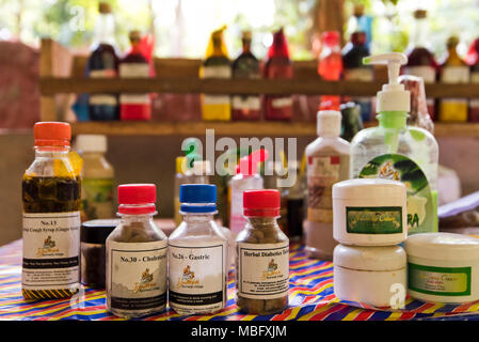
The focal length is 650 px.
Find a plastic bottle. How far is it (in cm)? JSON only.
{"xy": [399, 149], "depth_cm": 64.8}
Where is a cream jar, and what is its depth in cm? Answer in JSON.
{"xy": [369, 212], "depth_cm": 53.3}
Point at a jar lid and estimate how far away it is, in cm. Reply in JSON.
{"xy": [369, 189], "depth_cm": 53.5}
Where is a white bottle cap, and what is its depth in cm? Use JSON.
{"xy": [394, 87], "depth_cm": 63.1}
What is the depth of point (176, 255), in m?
0.521
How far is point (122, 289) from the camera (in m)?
0.518
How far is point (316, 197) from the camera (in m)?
0.707
